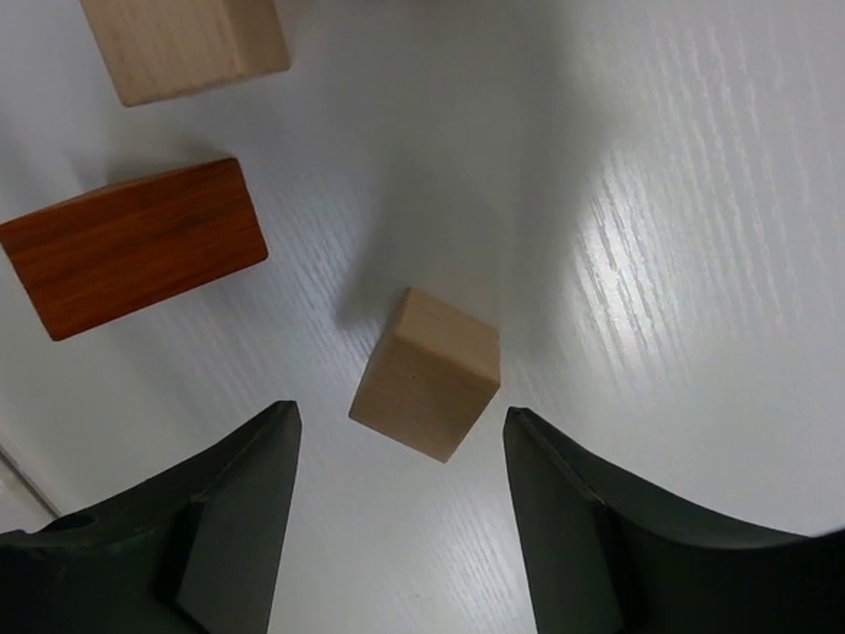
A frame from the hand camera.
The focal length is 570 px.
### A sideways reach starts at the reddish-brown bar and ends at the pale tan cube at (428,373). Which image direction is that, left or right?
right

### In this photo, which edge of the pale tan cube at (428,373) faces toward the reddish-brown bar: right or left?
left

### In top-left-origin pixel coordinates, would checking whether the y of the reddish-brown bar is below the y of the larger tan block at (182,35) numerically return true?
no

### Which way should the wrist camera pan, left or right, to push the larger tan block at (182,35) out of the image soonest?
right

